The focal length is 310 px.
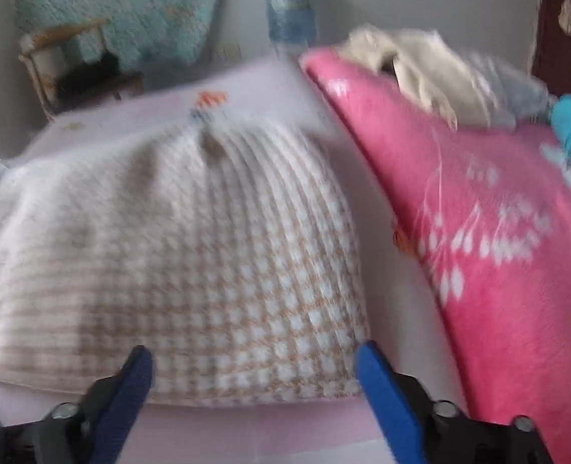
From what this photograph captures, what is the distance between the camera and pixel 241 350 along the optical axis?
16.5cm

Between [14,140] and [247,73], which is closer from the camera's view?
[247,73]

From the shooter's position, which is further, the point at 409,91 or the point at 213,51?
the point at 213,51

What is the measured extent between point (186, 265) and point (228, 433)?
0.11 meters

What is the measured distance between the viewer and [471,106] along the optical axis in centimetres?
38.2

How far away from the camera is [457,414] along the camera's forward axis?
0.07 metres

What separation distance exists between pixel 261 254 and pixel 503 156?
0.36 meters

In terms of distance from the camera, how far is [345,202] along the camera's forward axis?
0.21 meters

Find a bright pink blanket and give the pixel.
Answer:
(533, 264)

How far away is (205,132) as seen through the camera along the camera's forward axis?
29.0 cm

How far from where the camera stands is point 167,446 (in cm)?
14.4

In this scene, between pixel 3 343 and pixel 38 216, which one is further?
pixel 38 216

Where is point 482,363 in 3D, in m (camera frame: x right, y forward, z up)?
(0.142, 0.170, -0.086)

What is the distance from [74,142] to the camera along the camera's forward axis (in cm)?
45.2

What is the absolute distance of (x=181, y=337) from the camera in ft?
0.55

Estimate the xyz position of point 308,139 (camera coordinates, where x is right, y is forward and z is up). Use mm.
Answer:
(21, 264, 82)

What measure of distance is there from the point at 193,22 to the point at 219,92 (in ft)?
4.31

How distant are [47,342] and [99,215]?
10.7cm
